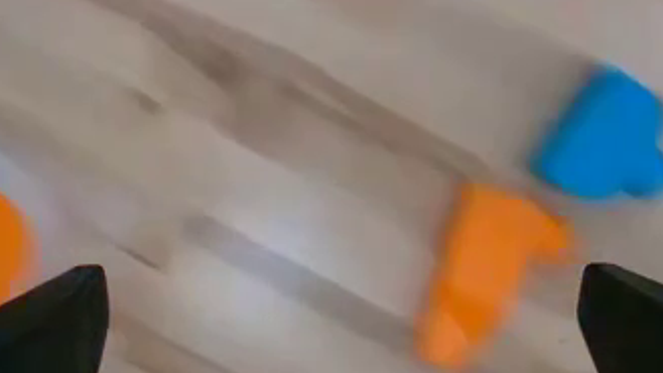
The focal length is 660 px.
Would the NumPy slice img[:, :img.shape[1] // 2] include the blue block at (603,160)?
[1] yes
[2] no

[2]

Imagine wiping the image blank with a sideways stroke beginning at the right border. Does the orange block at (504,234) vanish ahead of the centre point?
[1] no
[2] yes

[2]

If rows were numbered upward starting from the bottom edge, which of the orange block at (504,234) or the blue block at (603,160) would be in a lower-numbered row?
[1] the blue block
[2] the orange block

[2]

